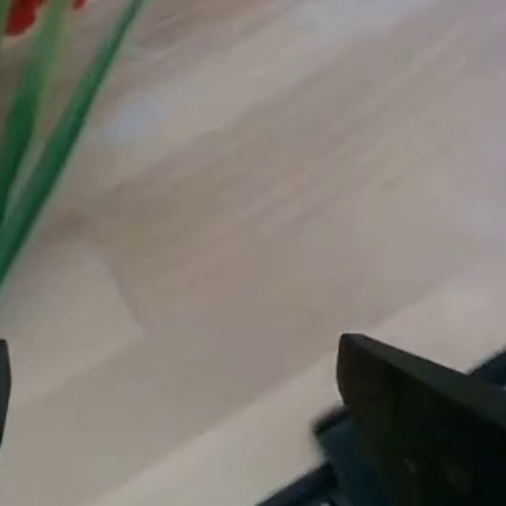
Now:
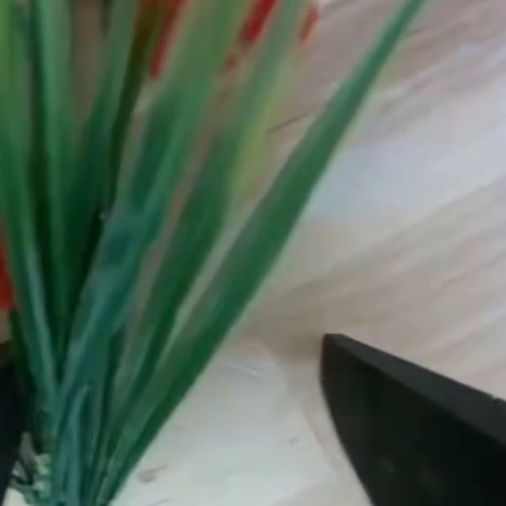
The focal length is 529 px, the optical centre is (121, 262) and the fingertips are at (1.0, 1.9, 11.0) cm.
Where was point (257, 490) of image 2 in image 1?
[89, 343]
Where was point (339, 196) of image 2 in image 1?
[131, 125]
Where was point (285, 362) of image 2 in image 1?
[100, 243]
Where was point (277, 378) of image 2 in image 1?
[95, 255]
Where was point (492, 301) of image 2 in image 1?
[242, 202]
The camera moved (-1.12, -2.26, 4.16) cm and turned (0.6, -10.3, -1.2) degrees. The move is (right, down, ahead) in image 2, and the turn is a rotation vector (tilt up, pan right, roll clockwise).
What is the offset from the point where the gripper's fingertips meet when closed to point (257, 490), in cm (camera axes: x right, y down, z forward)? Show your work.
Same point in image 1: (89, 343)
Lens distortion: small
Corrected for the turn = (89, 343) rotated by (-0.6, 10.3, 1.2) degrees = (183, 349)
Parallax in y = 349 − 490 = -141 px
Pixels from centre = 349 − 262 = 87 px
Depth = (focal length × move down − pixels from centre × move ahead) / parallax = (529 × (-2.26) − 87 × 4.16) / (-141) = (-1195.54 − 361.92) / (-141) = -1557.46 / (-141) = 11.0 cm
Right of the camera = (x − centre x) × depth / focal length = (257 − 121) × 11.0 / 529 = 2.8 cm
Down from the camera = (y − centre y) × depth / focal length = (490 − 262) × 11.0 / 529 = 4.7 cm
From the fingertips = (right, down, depth) − fingertips = (2.8, 4.7, 11.0) − (1.0, 1.9, 11.0) = (1.8, 2.8, 0.0) cm
Between the fingers? no
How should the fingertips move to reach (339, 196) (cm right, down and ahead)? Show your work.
Same point in image 1: (131, 125)
Lens distortion: small
Corrected for the turn = (131, 125) rotated by (-0.6, 10.3, 1.2) degrees = (230, 129)
Parallax in x = 230 − 339 = -109 px
Pixels from centre = 230 − 121 = 109 px
Depth = (focal length × move right − pixels from centre × move ahead) / parallax = (529 × (-1.12) − 109 × 4.16) / (-109) = (-592.48 − 453.44) / (-109) = -1045.92 / (-109) = 9.6 cm
Right of the camera = (x − centre x) × depth / focal length = (339 − 121) × 9.6 / 529 = 4.0 cm
Down from the camera = (y − centre y) × depth / focal length = (196 − 262) × 9.6 / 529 = -1.2 cm
From the fingertips = (right, down, depth) − fingertips = (4.0, -1.2, 9.6) − (1.0, 1.9, 11.0) = (3.0, -3.1, -1.4) cm
Between the fingers? no
